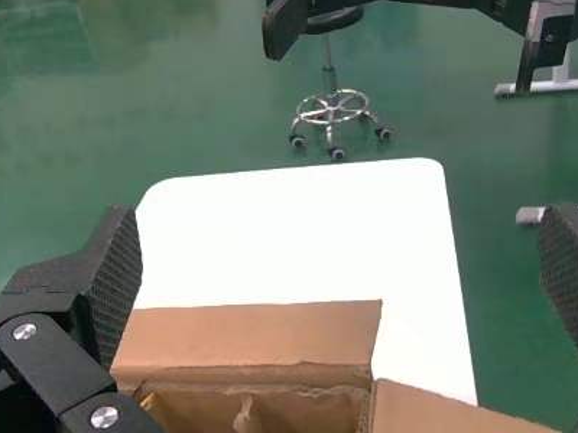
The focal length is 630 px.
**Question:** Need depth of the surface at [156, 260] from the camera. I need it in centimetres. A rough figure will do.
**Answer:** 101

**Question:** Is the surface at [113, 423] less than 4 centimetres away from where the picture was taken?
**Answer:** Nope

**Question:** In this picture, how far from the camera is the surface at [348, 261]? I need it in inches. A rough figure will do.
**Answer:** 37

